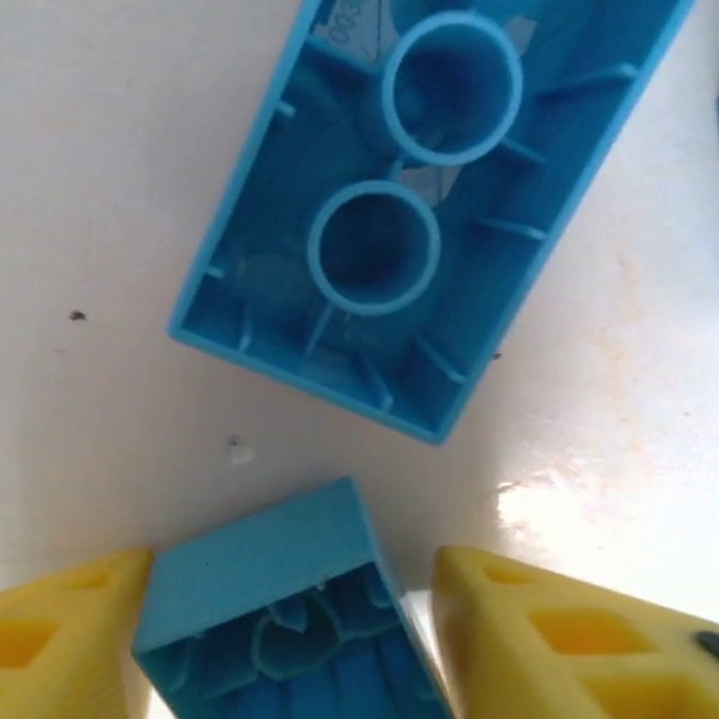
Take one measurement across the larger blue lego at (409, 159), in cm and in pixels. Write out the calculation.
Physical size ≈ 3.1 cm
Opposite edges: (264, 98), (565, 225)
Apparent size = √((565 − 264)² + (225 − 98)²) = 327 px
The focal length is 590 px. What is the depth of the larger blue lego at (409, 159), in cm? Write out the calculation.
Depth = focal length × physical size / apparent size = 590 × 3.1 / 327 = 5.6 cm
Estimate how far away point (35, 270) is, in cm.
7.8
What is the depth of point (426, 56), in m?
0.066
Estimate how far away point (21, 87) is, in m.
0.071
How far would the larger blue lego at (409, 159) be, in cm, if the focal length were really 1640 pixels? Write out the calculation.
Depth = focal length × physical size / apparent size = 1640 × 3.1 / 327 = 15.5 cm
